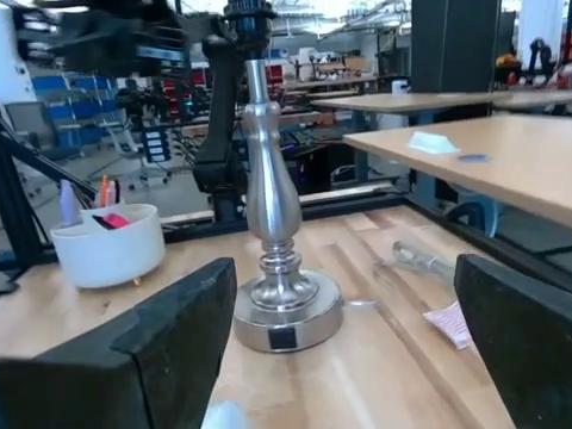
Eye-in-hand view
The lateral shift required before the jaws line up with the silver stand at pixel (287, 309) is 3 cm to the left.
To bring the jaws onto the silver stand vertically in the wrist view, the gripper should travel 18 cm down.
